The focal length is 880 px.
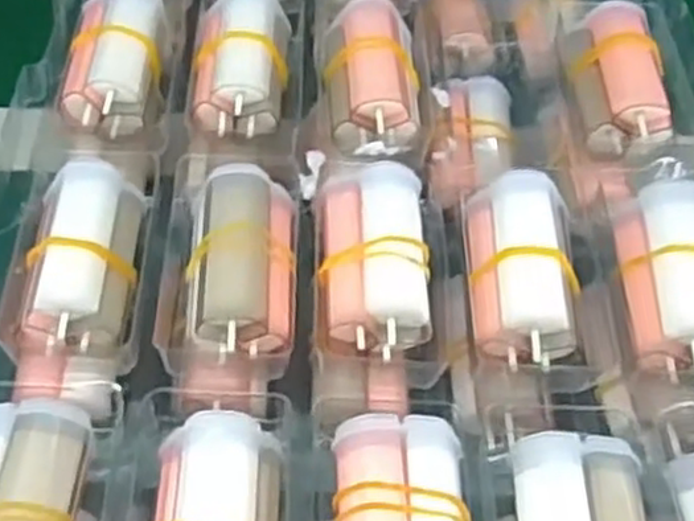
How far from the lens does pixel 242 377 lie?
1.017ft

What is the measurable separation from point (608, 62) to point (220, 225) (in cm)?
17.2

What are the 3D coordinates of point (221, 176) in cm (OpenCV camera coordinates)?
(-4.5, -3.0, 31.1)

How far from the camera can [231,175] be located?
0.311m

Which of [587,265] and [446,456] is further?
[587,265]

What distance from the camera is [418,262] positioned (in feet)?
0.968

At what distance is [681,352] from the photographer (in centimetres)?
29.9

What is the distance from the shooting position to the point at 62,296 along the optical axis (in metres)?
0.282

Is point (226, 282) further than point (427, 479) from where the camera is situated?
Yes

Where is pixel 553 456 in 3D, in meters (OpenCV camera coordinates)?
(0.059, 0.056, 0.263)

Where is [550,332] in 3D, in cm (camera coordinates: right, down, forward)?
(6.5, 2.3, 29.3)

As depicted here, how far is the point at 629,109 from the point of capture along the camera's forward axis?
13.64 inches

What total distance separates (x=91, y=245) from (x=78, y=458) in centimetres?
7.2

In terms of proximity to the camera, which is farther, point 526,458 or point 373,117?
point 373,117

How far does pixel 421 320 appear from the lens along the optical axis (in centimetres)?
29.1

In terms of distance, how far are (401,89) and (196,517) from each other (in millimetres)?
178

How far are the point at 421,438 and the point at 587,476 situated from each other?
0.047 metres

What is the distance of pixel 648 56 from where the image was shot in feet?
1.162

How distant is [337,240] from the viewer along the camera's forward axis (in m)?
0.308

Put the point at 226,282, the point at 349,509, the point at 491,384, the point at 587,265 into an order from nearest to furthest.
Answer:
the point at 349,509
the point at 226,282
the point at 491,384
the point at 587,265

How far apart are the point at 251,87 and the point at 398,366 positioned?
0.121 metres

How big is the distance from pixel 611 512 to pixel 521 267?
0.083 metres

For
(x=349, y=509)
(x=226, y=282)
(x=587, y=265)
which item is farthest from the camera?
(x=587, y=265)
